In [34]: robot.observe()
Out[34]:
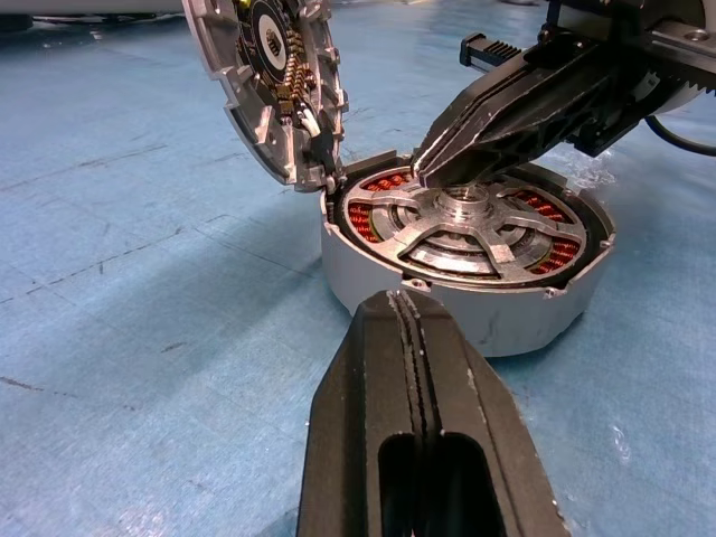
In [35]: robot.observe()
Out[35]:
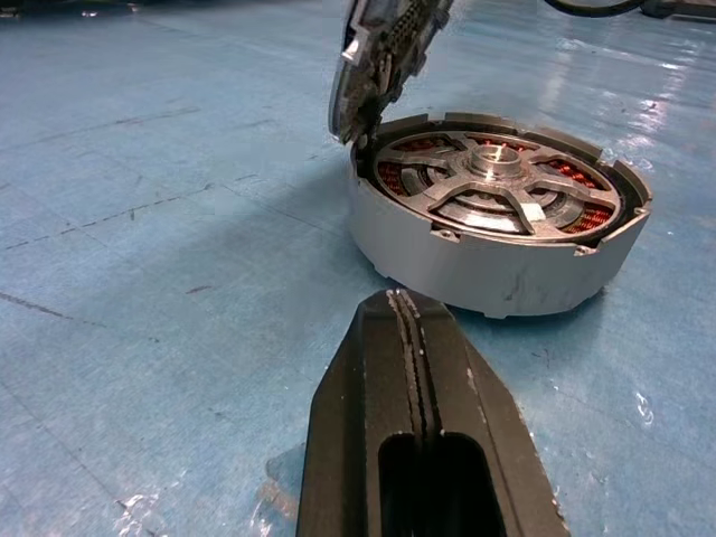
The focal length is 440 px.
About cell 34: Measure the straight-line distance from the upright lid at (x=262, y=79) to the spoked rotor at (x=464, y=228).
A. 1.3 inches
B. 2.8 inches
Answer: B.
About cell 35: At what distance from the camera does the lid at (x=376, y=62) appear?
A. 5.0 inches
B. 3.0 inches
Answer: A.
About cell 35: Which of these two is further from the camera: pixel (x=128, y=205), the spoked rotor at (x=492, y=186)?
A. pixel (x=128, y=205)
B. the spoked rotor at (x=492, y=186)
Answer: A.
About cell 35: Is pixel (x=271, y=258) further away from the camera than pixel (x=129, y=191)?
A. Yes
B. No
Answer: B.
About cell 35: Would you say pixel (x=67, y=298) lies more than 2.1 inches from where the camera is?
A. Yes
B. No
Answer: A.
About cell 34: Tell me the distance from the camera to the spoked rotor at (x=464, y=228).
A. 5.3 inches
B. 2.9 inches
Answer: A.
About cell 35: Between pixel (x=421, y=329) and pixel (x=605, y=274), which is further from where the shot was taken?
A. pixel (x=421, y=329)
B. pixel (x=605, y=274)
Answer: B.
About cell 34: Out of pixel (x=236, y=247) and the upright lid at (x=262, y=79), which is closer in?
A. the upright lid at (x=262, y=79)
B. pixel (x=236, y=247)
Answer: A.
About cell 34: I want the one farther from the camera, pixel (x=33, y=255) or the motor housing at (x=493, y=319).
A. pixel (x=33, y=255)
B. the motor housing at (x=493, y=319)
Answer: A.
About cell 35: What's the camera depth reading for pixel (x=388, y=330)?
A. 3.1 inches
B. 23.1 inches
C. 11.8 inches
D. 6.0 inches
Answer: A.
